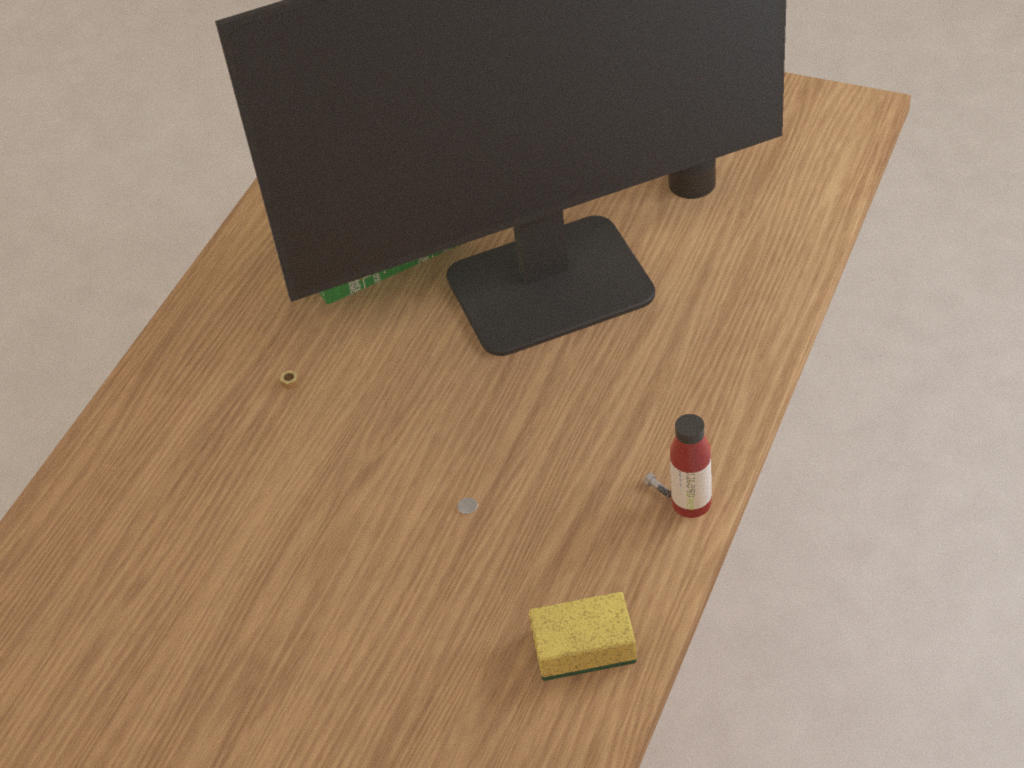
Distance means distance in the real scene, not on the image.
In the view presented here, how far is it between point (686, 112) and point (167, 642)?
82.0 cm

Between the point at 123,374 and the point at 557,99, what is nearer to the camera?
the point at 557,99

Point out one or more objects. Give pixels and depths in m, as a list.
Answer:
- bolt (656, 484): 1.858 m
- sponge (583, 636): 1.702 m

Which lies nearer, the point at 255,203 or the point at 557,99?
the point at 557,99

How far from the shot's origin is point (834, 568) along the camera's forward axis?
2591mm

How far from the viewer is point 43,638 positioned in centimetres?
180.9

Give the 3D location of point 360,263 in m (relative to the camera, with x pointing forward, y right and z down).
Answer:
(1.941, -0.170, -0.135)

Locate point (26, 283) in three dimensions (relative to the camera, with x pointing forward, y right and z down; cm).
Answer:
(317.8, -89.2, -18.5)

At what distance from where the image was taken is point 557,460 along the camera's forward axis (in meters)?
1.91

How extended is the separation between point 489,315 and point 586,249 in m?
0.16

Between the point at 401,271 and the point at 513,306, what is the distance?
0.530 ft

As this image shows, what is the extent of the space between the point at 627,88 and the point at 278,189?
0.40m

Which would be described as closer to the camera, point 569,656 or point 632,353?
point 569,656

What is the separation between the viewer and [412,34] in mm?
1754

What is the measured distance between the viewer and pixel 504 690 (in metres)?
1.72

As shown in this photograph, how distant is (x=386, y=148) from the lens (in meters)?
1.84

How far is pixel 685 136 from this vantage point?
199.4 centimetres

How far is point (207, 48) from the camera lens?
3.61 metres
